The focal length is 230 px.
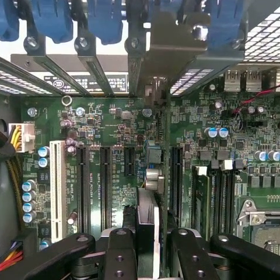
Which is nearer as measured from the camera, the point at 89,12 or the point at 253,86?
the point at 89,12

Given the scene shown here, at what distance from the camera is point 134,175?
20.3 centimetres

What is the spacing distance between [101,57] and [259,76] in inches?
5.74

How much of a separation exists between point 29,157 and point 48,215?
2.15 inches

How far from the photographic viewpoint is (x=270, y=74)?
183 millimetres

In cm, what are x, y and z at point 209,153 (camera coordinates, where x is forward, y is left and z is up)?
(20.2, -6.0, -1.2)

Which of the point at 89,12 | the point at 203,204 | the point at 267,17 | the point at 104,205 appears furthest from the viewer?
the point at 104,205

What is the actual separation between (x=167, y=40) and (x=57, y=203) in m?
0.16

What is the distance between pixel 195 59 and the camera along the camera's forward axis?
9.5 centimetres

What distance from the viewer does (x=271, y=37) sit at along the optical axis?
0.12 meters

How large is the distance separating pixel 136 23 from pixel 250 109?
14.1 cm

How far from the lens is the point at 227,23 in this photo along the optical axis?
81 millimetres

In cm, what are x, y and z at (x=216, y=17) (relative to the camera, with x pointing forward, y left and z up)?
(8.0, -2.6, 4.3)

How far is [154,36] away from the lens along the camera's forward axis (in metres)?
0.09

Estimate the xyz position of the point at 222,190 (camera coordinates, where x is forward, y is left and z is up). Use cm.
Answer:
(20.4, -7.3, -4.5)

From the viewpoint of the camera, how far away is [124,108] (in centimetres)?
20.1

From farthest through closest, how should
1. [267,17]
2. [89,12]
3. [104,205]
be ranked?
[104,205] > [267,17] > [89,12]

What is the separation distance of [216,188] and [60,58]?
0.17 metres

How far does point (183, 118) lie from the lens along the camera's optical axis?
0.667 ft

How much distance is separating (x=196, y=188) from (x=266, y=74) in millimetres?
109

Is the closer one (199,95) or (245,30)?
(245,30)

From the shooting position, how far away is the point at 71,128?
0.654 feet

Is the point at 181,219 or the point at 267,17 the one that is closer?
the point at 267,17
